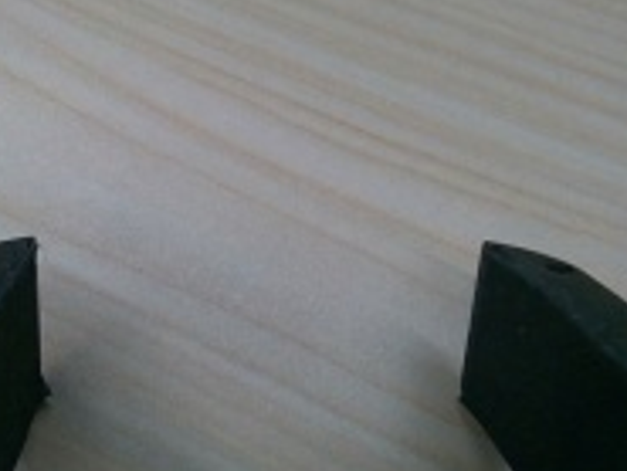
**Distance of the spot at pixel (x=452, y=171) from the lens (m)?**
about 0.134 metres

**Distance of the spot at pixel (x=577, y=133) from the lens (m)?**
about 0.142 metres

**How far do you reckon the spot at pixel (x=320, y=333) is from the spot at pixel (x=577, y=133) (m)?**
about 0.063 metres

